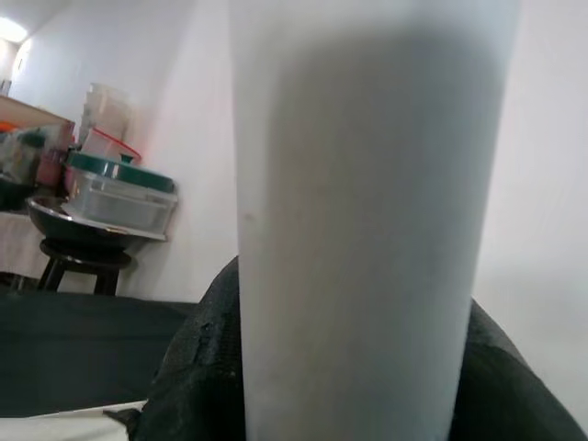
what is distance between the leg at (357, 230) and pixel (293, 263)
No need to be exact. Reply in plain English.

That's roughly 14 millimeters.

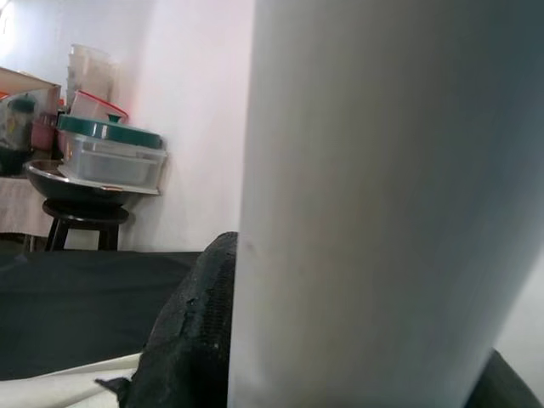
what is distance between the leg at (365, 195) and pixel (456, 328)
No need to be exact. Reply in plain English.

That's roughly 31 millimeters.

